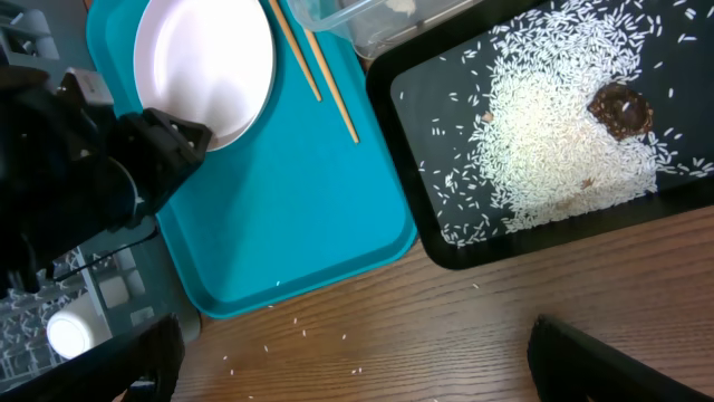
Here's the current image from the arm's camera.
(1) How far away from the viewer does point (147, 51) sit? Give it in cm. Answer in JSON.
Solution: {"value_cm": 41.3}
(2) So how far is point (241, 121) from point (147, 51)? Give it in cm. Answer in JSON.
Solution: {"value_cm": 14.8}
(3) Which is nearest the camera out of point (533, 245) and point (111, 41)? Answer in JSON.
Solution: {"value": "point (533, 245)"}
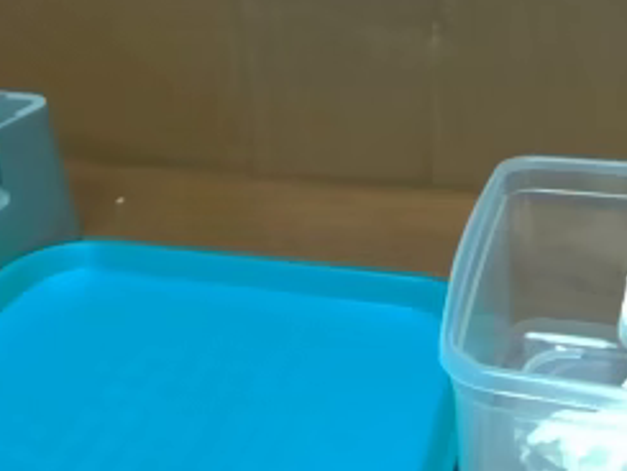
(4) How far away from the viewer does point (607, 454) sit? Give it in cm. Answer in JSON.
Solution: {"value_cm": 25.9}
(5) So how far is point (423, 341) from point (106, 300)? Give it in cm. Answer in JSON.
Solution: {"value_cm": 19.5}
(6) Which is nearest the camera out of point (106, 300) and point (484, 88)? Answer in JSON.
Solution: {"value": "point (106, 300)"}
